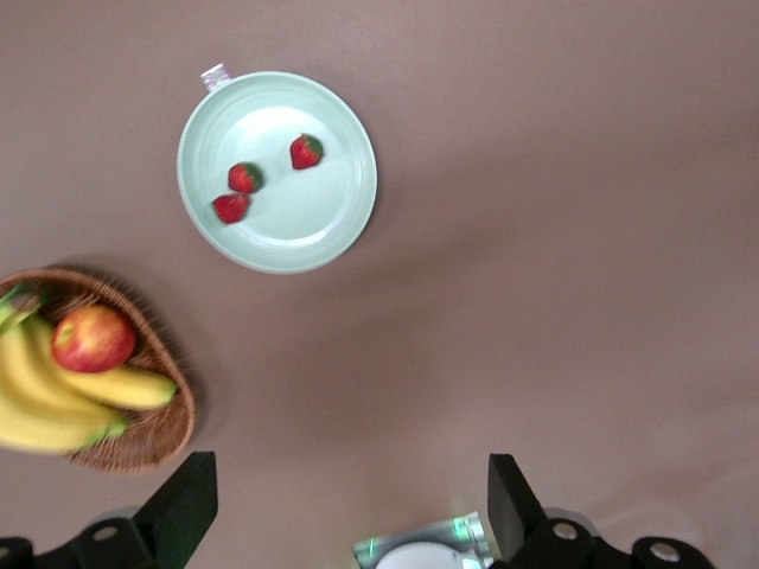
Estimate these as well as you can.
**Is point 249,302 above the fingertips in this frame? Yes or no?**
yes

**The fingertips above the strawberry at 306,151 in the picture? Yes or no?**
no

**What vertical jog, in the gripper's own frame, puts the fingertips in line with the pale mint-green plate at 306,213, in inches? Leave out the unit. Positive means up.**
4.5

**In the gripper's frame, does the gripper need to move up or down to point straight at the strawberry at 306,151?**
up

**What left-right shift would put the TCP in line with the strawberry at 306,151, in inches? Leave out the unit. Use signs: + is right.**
-2.5

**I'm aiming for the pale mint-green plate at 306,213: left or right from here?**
left

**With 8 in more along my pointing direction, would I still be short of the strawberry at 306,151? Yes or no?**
yes

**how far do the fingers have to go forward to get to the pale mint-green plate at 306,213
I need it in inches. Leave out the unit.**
13.3

